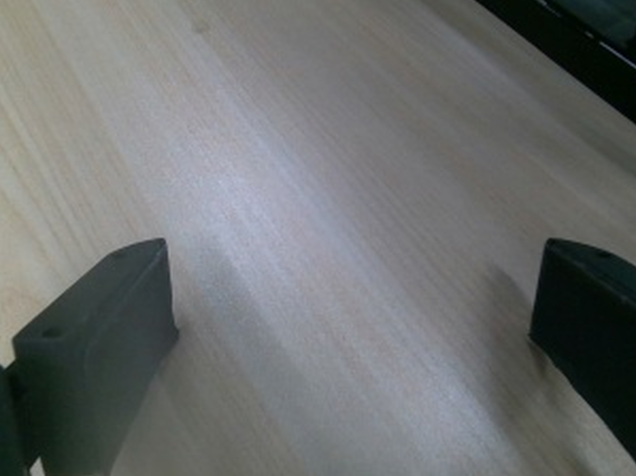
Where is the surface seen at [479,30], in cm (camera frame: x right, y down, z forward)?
(5.2, -6.7, 14.9)

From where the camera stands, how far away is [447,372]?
0.098m

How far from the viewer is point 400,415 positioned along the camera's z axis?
0.094 m

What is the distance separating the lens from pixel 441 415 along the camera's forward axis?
0.308 feet

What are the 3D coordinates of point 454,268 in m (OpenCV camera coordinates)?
(0.032, 0.007, 0.109)

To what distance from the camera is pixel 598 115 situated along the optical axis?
0.431ft

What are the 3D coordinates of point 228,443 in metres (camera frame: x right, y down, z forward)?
(-0.018, 0.041, 0.091)

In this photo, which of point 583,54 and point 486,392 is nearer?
point 486,392

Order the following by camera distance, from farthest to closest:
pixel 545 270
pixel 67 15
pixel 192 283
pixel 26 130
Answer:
pixel 67 15 > pixel 26 130 > pixel 192 283 > pixel 545 270

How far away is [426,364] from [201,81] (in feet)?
0.339

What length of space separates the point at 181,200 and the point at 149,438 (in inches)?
2.24

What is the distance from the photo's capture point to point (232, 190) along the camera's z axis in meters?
0.120

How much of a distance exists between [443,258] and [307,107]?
0.059m

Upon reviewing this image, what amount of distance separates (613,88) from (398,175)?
6.8cm

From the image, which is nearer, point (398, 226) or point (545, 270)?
point (545, 270)

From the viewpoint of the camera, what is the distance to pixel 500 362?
0.324 feet

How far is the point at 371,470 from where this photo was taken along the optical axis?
89mm

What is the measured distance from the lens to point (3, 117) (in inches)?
5.23

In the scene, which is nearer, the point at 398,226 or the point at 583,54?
the point at 398,226

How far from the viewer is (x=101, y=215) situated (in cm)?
11.7

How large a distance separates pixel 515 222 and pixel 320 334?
2.23 inches

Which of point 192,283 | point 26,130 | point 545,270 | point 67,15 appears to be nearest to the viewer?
point 545,270

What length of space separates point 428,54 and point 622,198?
0.069 m
